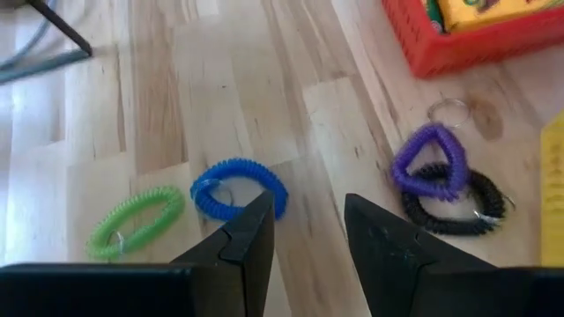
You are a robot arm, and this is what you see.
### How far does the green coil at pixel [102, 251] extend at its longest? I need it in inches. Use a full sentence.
The span of the green coil at pixel [102, 251] along its longest direction is 2.8 inches.

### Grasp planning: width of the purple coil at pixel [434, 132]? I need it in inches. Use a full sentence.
The width of the purple coil at pixel [434, 132] is 1.6 inches.

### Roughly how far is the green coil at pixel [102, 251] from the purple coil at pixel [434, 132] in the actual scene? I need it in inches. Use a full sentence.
The actual distance between the green coil at pixel [102, 251] and the purple coil at pixel [434, 132] is close to 8.8 inches.

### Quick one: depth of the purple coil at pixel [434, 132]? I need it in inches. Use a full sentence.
The estimated depth of the purple coil at pixel [434, 132] from the camera is 7.0 inches.

